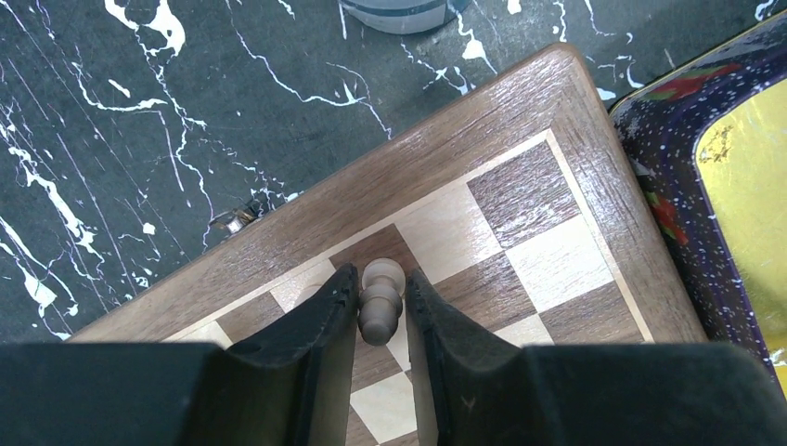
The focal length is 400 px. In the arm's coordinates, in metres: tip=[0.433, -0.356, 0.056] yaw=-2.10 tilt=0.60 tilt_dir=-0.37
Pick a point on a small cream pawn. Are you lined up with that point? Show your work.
Small cream pawn: at (383, 273)
Going straight down, the gripper lands at: (379, 274)
Error right in the image ≈ 0.002 m
Error up in the image ≈ 0.001 m
Image right, in the arm's axes = (cos(yaw), sin(yaw)) = (cos(-2.10), sin(-2.10)) = (-0.505, -0.863)
Image up, in the arm's axes = (-sin(yaw), cos(yaw)) = (0.863, -0.505)
Move = error right × image right + error up × image up = 0.002 × (-0.505, -0.863) + 0.001 × (0.863, -0.505) = (0.000, -0.002) m
Goal = tip + move = (0.433, -0.356) + (0.000, -0.002) = (0.433, -0.358) m
Length of the move = √(0.000² + (-0.002)²) = 0.002 m
Lined up (within 0.02 m)? 0.002 < 0.02, so yes
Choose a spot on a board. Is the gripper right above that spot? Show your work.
Board: at (496, 200)
Going straight down, the gripper lands at: (379, 274)
Error right in the image ≈ 0.041 m
Error up in the image ≈ 0.027 m
Image right, in the arm's axes = (cos(yaw), sin(yaw)) = (cos(-2.10), sin(-2.10)) = (-0.505, -0.863)
Image up, in the arm's axes = (-sin(yaw), cos(yaw)) = (0.863, -0.505)
Move = error right × image right + error up × image up = 0.041 × (-0.505, -0.863) + 0.027 × (0.863, -0.505) = (0.003, -0.049) m
Goal = tip + move = (0.433, -0.356) + (0.003, -0.049) = (0.436, -0.405) m
Length of the move = √(0.003² + (-0.049)²) = 0.049 m
Lined up (within 0.02 m)? 0.049 ≥ 0.02, so no
